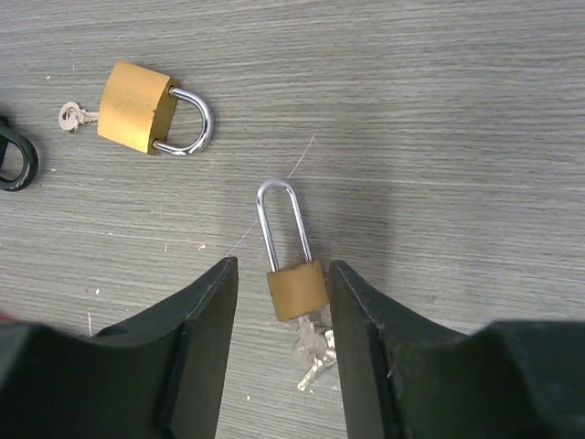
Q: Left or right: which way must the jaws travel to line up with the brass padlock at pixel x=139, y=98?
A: left
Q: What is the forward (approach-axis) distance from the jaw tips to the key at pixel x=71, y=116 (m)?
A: about 0.127 metres
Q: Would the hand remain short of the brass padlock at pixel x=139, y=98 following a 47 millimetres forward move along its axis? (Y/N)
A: Y
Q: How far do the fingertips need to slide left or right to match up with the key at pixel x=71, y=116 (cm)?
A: left 14.4 centimetres
